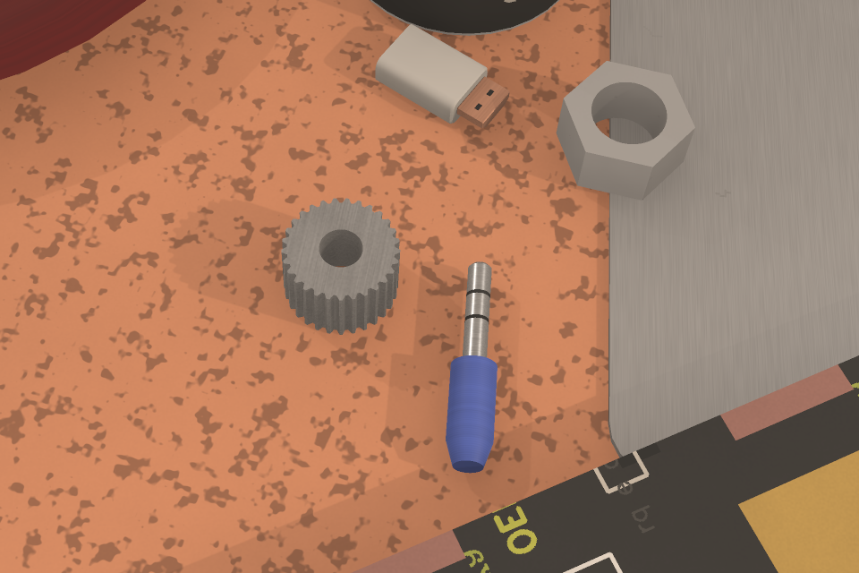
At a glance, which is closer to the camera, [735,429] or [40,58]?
[735,429]

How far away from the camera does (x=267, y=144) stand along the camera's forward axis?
1.405 feet

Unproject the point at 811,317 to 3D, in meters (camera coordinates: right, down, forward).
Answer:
(0.103, 0.008, 0.407)

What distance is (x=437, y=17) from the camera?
0.44 m

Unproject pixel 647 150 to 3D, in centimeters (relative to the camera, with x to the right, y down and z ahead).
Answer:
(5.9, -3.7, 41.0)

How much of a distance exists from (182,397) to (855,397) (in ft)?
0.56

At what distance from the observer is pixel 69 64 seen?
43.9cm

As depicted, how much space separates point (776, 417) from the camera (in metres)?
0.37

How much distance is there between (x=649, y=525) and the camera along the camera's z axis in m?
0.35

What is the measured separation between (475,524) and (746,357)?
0.10 m

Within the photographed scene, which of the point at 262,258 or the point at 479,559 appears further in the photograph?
the point at 262,258

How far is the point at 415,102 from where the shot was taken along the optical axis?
0.43m

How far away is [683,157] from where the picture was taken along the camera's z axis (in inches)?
16.76

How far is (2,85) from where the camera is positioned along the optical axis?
1.423 feet

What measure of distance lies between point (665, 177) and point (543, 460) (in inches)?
3.66

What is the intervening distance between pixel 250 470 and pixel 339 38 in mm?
139
